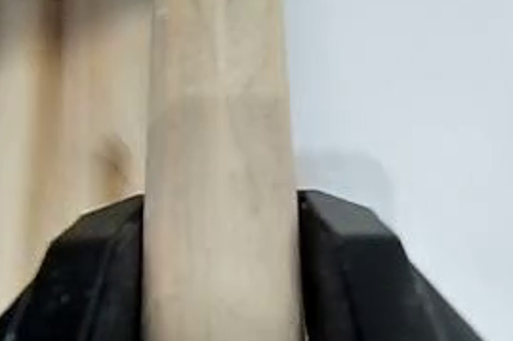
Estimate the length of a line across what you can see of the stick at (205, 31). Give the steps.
True span ≈ 2.2 cm
Edges: (153, 34), (280, 28)
Span in pixels = sqrt((280 - 153)^2 + (34 - 28)^2) = 127 px
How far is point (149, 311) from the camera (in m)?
0.08
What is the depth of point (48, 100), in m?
0.15
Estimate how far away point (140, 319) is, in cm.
8.1
